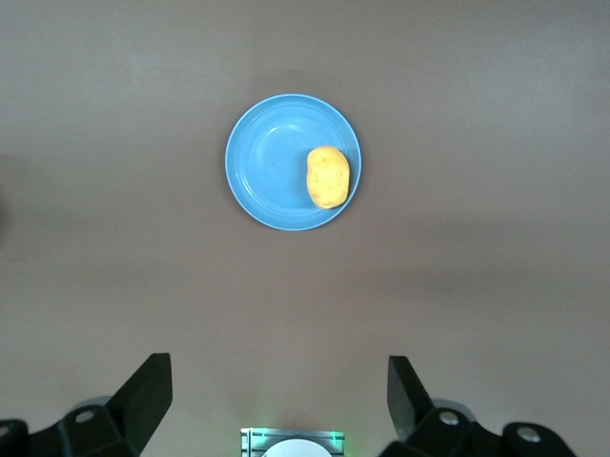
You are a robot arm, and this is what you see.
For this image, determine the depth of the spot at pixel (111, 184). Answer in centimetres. approximately 57.8 cm
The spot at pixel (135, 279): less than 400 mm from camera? no
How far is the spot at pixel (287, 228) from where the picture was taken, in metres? approximately 0.575 m
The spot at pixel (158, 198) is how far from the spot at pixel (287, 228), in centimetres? approximately 21.1 cm
